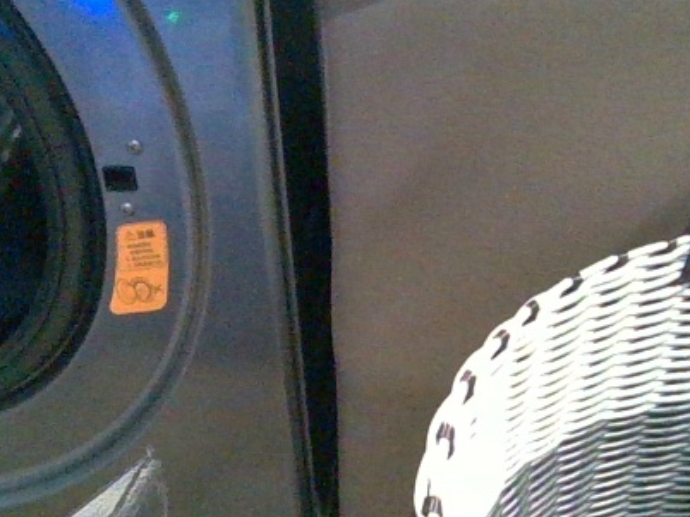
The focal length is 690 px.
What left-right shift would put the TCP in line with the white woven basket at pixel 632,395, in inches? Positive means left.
-6.0

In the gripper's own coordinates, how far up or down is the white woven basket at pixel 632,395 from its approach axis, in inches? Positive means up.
-7.3

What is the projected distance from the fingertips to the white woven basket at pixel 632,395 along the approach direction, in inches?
10.5

